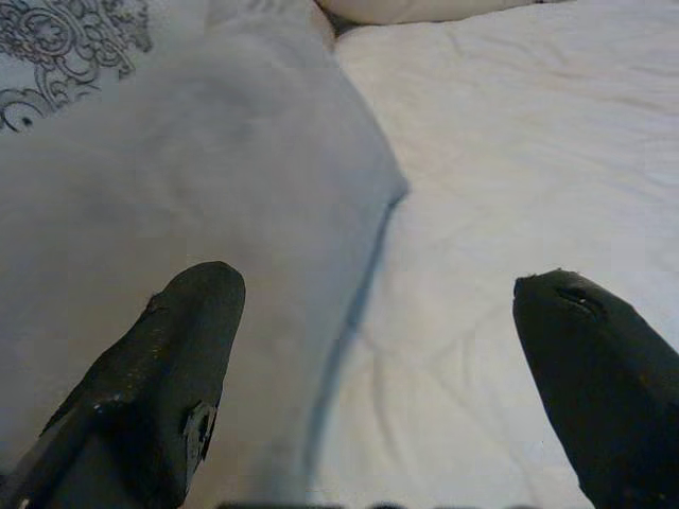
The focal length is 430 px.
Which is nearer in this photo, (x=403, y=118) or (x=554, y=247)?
(x=554, y=247)

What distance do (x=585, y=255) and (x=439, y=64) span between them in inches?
19.81

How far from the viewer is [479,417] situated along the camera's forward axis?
29.4 centimetres

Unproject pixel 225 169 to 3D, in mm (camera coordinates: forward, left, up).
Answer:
(231, 63, 47)

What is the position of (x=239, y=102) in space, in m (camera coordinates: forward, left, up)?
(0.258, 0.062, 0.093)

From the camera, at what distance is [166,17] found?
42.9 cm

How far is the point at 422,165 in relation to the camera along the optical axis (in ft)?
1.717

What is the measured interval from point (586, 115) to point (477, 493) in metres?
0.503

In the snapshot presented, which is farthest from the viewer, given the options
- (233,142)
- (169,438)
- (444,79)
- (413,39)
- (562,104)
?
(413,39)

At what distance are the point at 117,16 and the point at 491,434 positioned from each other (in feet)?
1.454

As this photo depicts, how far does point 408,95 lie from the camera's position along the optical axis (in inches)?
26.51

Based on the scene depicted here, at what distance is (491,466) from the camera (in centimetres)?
27.4

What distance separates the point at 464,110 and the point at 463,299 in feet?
1.161

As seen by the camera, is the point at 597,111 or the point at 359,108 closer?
the point at 359,108

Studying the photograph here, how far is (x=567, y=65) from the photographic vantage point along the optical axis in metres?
0.681

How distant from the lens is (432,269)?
1.299 feet

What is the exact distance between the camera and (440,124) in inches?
23.37

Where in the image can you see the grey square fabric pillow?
(191, 180)
